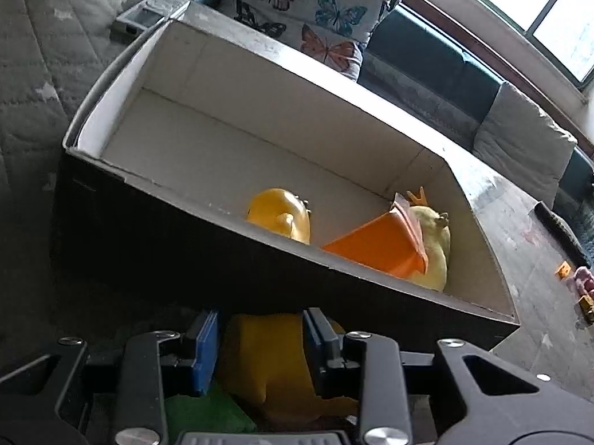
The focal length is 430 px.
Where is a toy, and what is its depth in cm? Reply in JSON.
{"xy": [276, 210], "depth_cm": 25.0}
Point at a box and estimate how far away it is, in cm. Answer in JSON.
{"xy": [207, 114], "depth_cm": 35.1}
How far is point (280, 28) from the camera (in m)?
1.520
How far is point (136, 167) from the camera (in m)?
0.272
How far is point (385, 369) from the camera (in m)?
0.086
